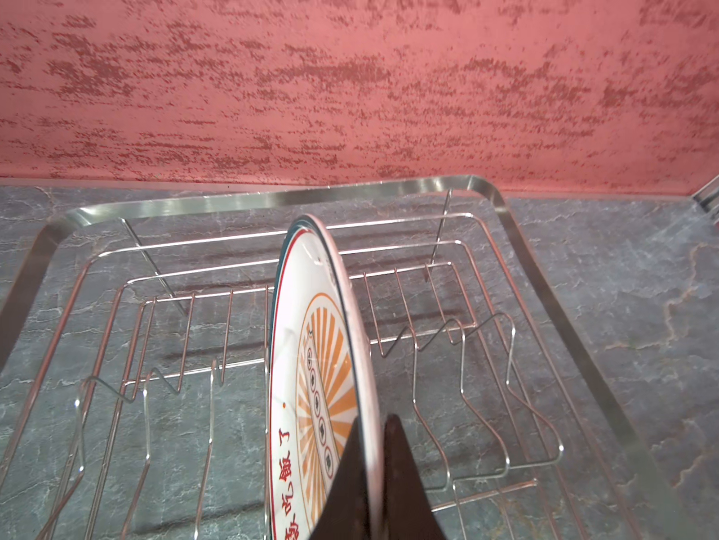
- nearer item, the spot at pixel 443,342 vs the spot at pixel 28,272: spot at pixel 28,272
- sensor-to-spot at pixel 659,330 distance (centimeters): 29.3
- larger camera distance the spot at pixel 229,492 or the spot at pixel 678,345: spot at pixel 678,345
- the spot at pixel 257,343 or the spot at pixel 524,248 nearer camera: spot at pixel 524,248
